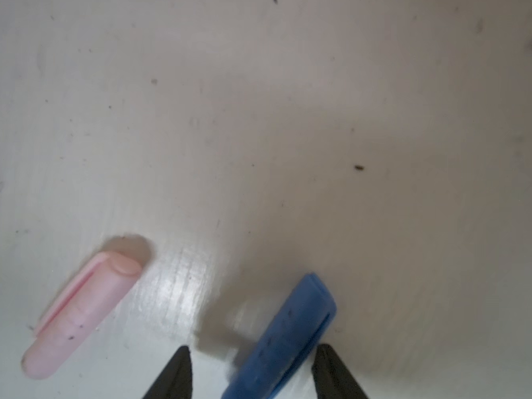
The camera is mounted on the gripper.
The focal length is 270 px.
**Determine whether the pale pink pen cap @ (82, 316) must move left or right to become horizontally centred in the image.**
Right

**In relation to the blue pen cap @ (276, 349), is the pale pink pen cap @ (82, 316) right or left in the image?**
Left

